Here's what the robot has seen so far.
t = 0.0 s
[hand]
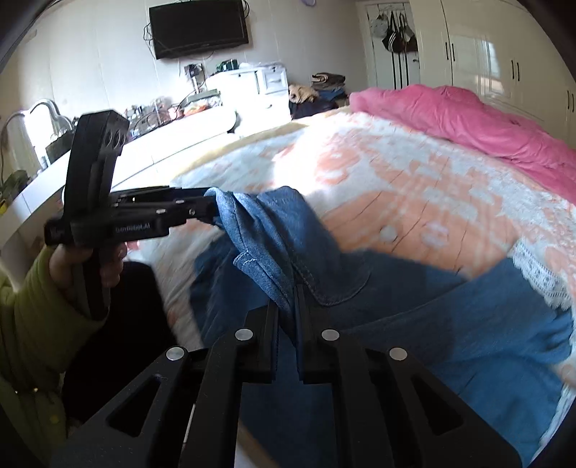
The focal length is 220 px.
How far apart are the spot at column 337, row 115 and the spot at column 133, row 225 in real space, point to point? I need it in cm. 78.7
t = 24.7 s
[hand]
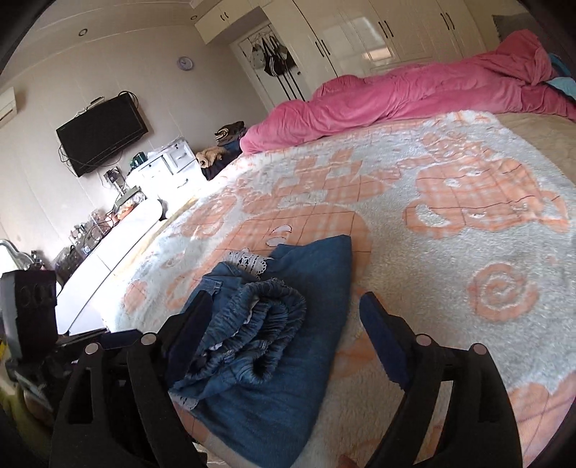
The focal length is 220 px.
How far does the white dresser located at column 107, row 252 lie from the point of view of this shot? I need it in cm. 106.1
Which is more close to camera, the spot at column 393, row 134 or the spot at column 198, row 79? spot at column 393, row 134
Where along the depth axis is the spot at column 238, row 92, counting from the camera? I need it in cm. 268.4
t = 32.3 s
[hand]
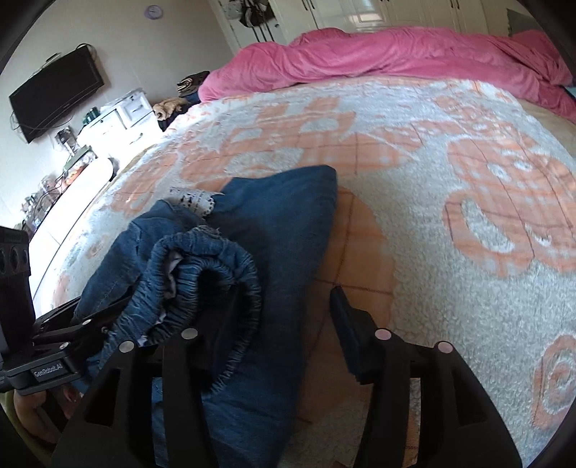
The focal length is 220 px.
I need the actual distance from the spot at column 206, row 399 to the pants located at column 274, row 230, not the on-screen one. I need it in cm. 11.0
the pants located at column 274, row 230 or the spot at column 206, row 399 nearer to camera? spot at column 206, row 399
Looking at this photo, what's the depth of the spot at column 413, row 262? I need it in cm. 11.8
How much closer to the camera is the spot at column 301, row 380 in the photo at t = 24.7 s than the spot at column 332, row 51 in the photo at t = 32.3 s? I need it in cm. 31.3
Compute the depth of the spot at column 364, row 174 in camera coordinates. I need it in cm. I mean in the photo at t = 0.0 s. 38.7
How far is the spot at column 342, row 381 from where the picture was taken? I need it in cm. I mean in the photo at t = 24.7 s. 14.2
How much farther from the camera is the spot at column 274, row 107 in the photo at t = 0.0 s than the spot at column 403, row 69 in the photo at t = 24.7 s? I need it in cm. 58.7
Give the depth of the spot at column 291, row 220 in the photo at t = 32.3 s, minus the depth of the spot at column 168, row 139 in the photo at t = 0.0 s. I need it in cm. -93.2
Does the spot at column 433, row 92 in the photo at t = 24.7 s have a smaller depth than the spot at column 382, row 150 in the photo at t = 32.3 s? no
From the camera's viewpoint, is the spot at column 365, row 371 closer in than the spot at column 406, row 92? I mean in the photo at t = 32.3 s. yes
